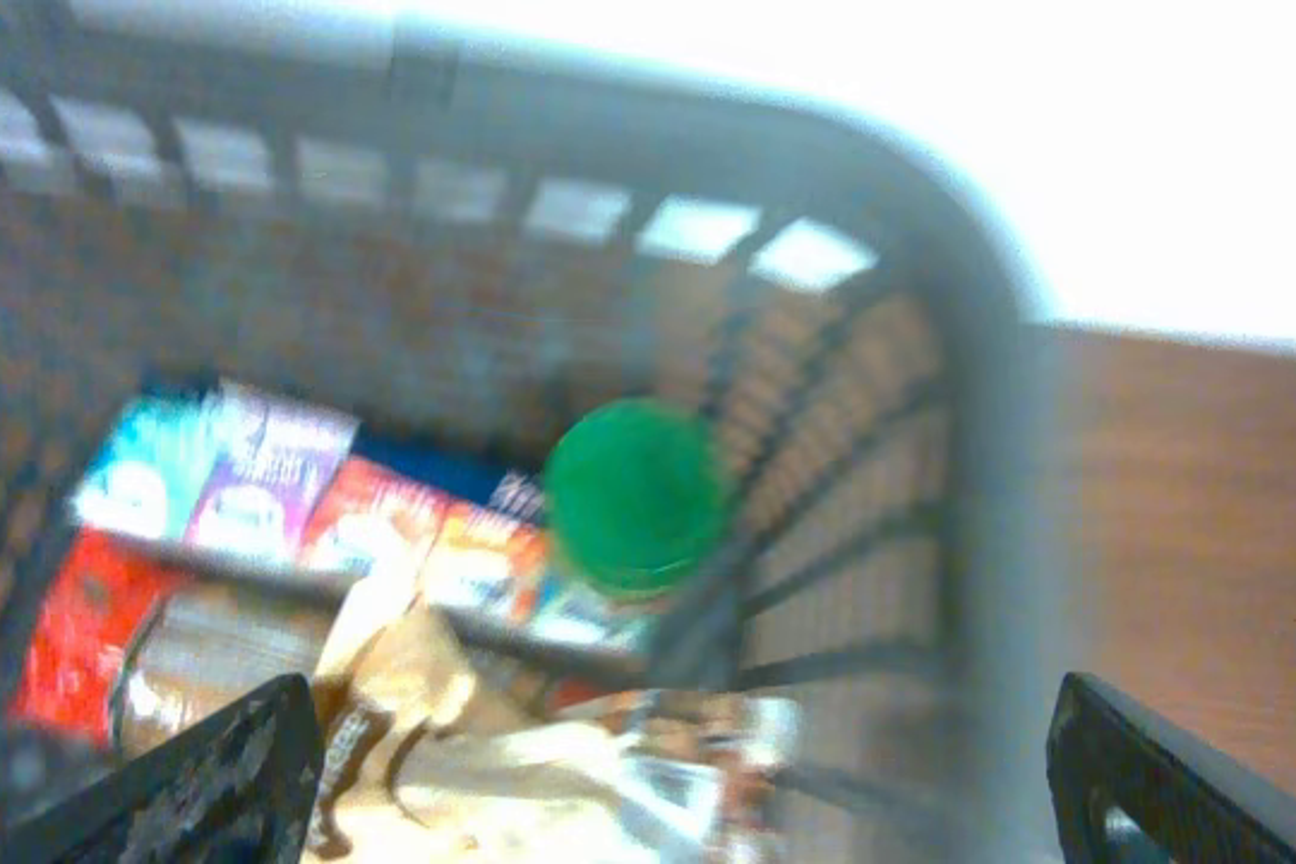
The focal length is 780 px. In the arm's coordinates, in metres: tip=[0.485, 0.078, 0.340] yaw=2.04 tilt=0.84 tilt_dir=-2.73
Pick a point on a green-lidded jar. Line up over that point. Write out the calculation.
Green-lidded jar: at (637, 488)
Going straight down, the gripper lands at: (651, 752)
Offset right in the image: about -0.010 m
Offset up in the image: about 0.095 m
Image right, in the arm's axes = (cos(yaw), sin(yaw)) = (cos(2.04), sin(2.04)) = (-0.452, 0.892)
Image up, in the arm's axes = (-sin(yaw), cos(yaw)) = (-0.892, -0.452)
Move = offset right * image right + offset up * image up = -0.010 * (-0.452, 0.892) + 0.095 * (-0.892, -0.452) = (-0.080, -0.052) m
New position = tip + move = (0.485, 0.078) + (-0.080, -0.052) = (0.405, 0.026) m
Distance to move = sqrt((-0.080)^2 + (-0.052)^2) = 0.095 m
Lined up already (within 0.02 m)? 0.095 >= 0.02, so no
